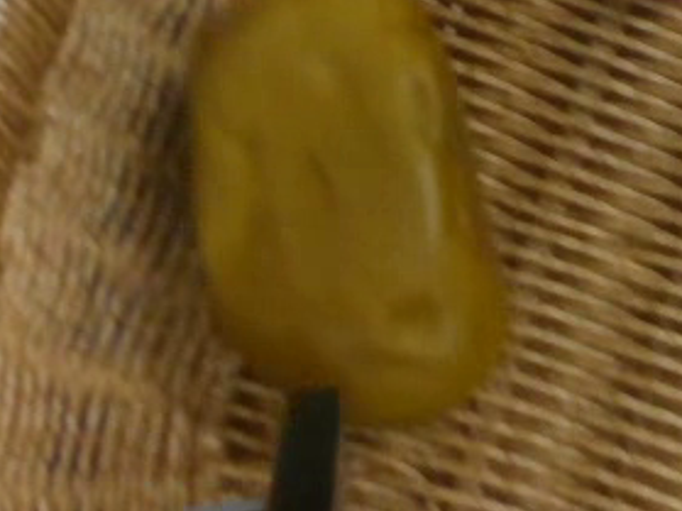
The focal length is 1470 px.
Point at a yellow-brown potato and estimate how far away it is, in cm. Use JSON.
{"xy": [355, 279], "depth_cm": 27.4}
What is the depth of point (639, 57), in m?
0.33
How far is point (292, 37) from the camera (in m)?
0.28
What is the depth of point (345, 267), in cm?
27.4
